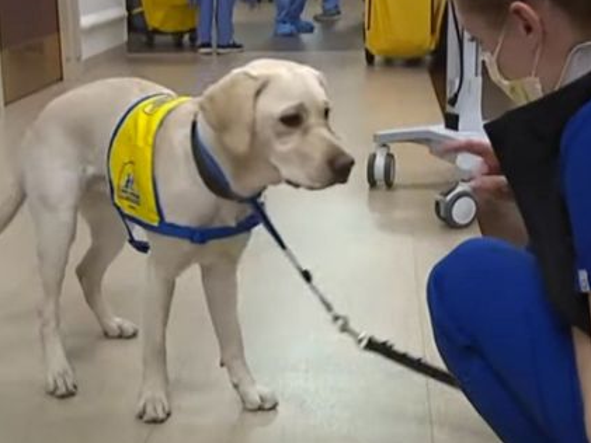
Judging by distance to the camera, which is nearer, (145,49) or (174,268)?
(174,268)

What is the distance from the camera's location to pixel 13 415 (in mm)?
1757

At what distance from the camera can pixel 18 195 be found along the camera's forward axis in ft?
6.47

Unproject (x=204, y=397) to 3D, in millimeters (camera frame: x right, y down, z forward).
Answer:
(-154, 298, 1819)

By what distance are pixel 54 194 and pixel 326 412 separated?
0.59 m

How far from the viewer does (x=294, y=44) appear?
678cm

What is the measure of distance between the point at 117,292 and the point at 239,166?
2.78ft

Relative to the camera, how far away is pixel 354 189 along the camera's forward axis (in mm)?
3121

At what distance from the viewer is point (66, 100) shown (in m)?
1.88

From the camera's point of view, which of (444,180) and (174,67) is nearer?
(444,180)

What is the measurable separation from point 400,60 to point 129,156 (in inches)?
170

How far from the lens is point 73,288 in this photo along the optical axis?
2.35 m

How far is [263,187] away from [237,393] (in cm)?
39

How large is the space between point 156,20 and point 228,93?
5.35 meters

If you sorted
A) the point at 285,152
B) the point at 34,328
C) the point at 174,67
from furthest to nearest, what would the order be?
the point at 174,67
the point at 34,328
the point at 285,152

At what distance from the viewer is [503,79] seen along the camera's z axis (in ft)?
3.57

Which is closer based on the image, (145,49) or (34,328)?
(34,328)

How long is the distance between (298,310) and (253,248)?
43 centimetres

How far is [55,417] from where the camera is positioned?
175 centimetres

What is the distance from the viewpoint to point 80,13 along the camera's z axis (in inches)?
215

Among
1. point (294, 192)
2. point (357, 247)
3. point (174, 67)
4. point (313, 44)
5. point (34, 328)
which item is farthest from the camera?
point (313, 44)

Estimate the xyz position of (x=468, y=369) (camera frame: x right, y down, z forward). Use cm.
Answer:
(18, 16, 112)

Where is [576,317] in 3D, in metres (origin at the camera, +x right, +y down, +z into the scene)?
(0.24, 0.08, 0.90)
